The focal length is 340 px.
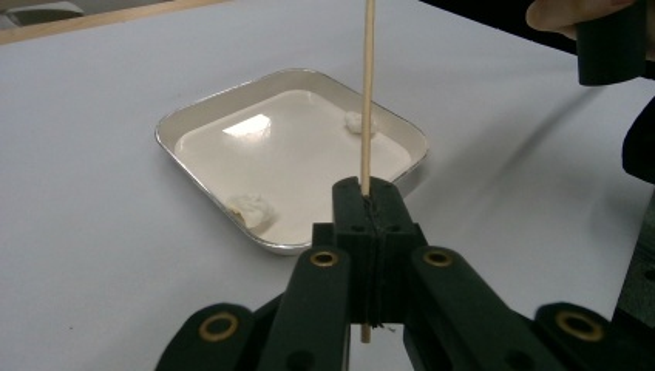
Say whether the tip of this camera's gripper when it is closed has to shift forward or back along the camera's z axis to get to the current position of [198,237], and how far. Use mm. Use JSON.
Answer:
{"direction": "forward", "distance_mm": 76}

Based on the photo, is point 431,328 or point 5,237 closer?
point 431,328

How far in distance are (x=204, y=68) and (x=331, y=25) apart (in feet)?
0.607

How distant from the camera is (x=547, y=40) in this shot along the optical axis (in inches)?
18.58

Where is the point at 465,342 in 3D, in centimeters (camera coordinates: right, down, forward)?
(2.0, 2.3, 4.9)

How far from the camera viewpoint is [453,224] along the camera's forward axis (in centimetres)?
21.3

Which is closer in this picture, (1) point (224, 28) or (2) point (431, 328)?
(2) point (431, 328)

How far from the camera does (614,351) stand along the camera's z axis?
51 millimetres

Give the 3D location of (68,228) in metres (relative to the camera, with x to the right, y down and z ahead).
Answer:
(-0.145, 0.024, 0.186)

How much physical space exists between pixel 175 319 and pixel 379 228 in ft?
0.409

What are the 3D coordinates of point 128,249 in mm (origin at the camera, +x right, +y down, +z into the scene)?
(-108, 35, 180)

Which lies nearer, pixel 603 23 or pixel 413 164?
pixel 603 23

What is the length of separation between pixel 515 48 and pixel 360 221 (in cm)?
45.0

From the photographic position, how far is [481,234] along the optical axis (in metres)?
0.209

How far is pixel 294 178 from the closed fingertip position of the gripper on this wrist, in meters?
0.119

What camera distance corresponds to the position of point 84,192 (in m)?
0.205

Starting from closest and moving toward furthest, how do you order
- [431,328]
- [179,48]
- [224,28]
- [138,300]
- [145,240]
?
1. [431,328]
2. [138,300]
3. [145,240]
4. [179,48]
5. [224,28]

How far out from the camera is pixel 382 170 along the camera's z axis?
240 mm

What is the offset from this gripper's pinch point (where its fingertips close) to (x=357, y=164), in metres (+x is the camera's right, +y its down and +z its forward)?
(0.012, -0.023, 0.128)

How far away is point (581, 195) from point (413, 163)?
12.4 cm

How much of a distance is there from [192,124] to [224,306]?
0.215 m

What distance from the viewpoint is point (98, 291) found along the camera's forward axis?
0.535ft

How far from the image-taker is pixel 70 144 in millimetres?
233

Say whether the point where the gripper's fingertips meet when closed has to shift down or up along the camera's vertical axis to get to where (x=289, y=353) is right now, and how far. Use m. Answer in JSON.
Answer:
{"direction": "down", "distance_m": 0.017}

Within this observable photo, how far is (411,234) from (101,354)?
0.487 ft

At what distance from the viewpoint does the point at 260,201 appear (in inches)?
7.84

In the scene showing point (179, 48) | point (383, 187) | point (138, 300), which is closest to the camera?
point (383, 187)
